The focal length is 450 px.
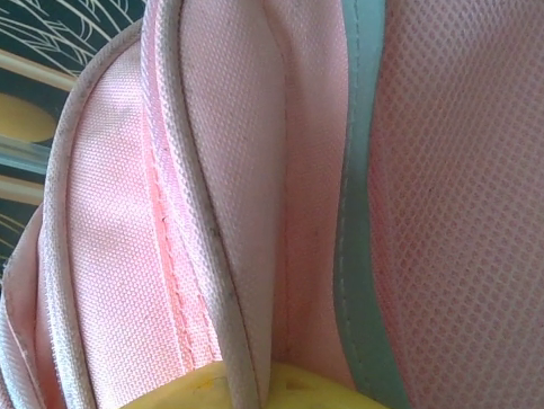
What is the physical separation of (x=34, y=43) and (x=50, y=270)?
59.6 cm

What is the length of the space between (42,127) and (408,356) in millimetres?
834

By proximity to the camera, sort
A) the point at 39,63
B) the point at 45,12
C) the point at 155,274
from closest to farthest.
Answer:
1. the point at 155,274
2. the point at 45,12
3. the point at 39,63

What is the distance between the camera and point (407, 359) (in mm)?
87

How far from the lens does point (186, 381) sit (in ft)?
0.254

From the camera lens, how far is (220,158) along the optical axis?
0.248 feet

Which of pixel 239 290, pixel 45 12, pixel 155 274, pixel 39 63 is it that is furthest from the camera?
pixel 39 63

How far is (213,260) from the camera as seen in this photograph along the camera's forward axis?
7.1 cm

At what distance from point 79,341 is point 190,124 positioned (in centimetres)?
5.6

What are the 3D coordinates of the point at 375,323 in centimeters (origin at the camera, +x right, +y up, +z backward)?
(2.0, -2.3, -8.5)

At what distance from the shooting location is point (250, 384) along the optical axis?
0.075 metres

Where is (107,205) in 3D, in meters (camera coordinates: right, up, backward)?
(-0.037, 0.000, -0.099)

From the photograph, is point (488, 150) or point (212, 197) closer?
point (212, 197)

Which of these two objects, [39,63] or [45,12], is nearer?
[45,12]

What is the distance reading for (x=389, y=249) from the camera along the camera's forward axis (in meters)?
0.092

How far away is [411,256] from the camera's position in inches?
3.60

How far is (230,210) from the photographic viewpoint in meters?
0.074

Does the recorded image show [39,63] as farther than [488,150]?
Yes

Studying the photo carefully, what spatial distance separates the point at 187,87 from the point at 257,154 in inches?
0.67

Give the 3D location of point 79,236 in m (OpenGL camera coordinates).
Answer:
(-0.045, -0.007, -0.100)

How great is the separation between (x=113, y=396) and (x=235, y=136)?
62 mm

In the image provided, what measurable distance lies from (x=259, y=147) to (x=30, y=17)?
587 millimetres

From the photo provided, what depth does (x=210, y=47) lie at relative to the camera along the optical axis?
3.17 inches
